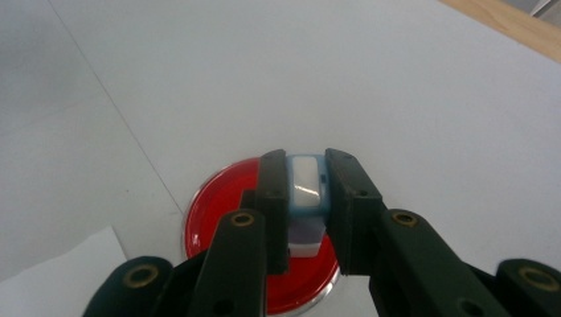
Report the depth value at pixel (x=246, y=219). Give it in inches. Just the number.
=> 2.8
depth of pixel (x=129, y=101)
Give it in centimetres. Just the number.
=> 19.5
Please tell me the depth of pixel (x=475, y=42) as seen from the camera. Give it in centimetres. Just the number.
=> 23.8
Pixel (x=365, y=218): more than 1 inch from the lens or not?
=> yes
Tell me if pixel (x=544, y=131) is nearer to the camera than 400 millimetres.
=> yes
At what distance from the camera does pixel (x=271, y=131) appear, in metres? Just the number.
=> 0.184
